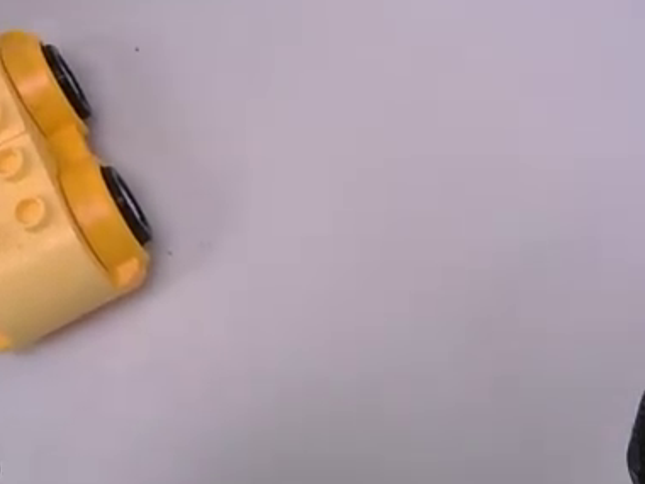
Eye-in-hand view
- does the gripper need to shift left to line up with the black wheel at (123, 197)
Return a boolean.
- true
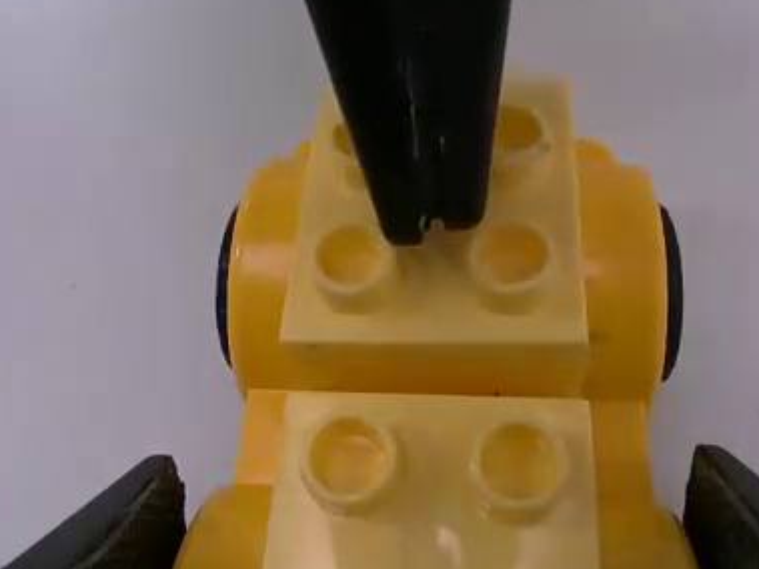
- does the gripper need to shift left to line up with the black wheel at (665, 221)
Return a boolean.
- false
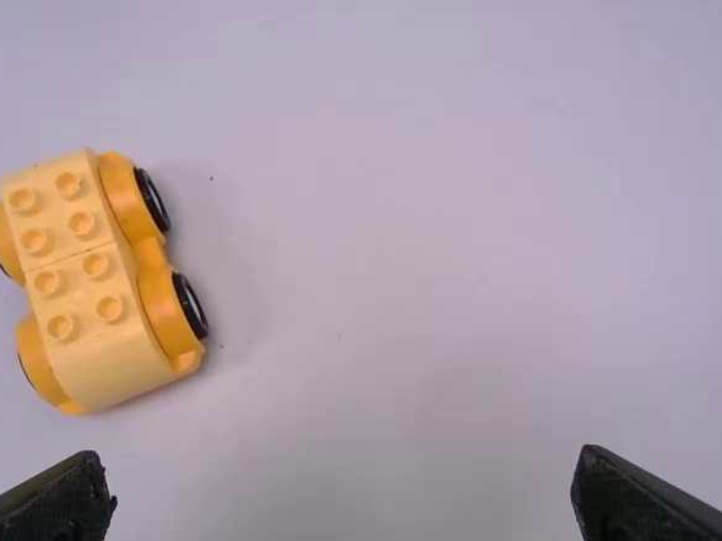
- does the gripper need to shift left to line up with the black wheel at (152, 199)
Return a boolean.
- true
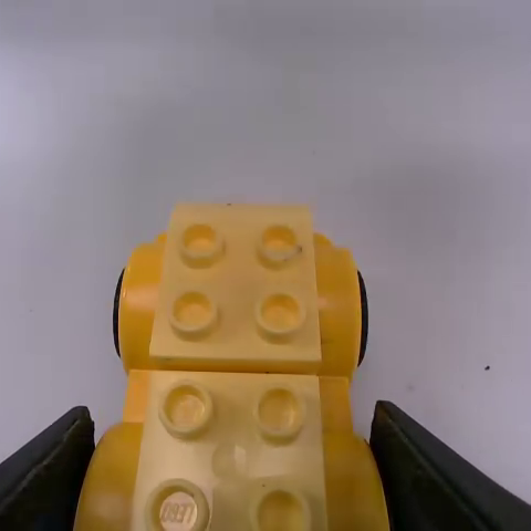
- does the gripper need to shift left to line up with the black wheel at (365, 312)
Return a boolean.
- false
